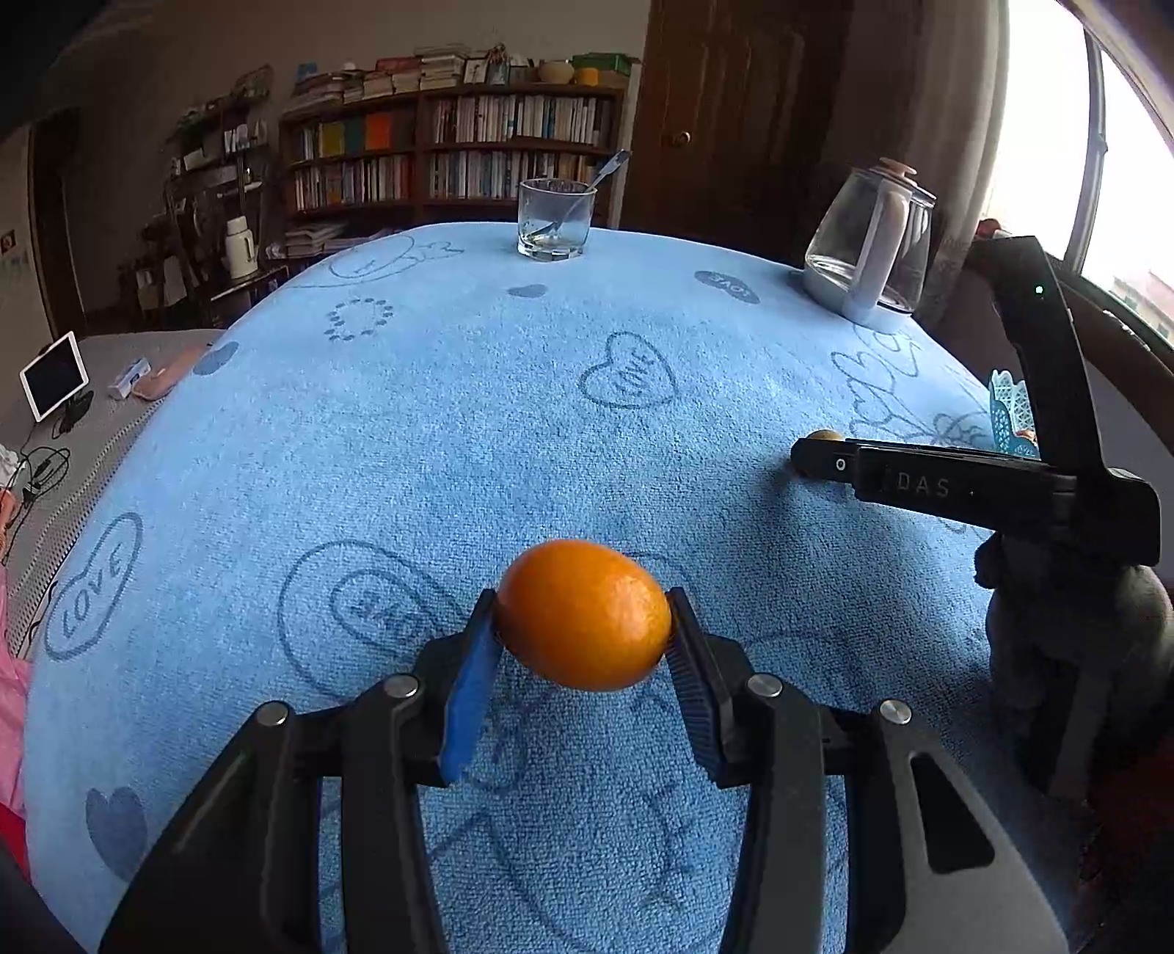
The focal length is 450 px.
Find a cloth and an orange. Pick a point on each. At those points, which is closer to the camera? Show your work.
Cloth: at (438, 402), depth ≈ 21.5 cm
Orange: at (580, 614), depth ≈ 9.4 cm
Comparison: 9.4 < 21.5
Closer to the camera: orange
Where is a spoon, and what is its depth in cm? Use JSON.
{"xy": [621, 157], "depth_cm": 32.3}
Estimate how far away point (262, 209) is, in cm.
145.7
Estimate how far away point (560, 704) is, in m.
0.122
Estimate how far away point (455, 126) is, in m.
1.380
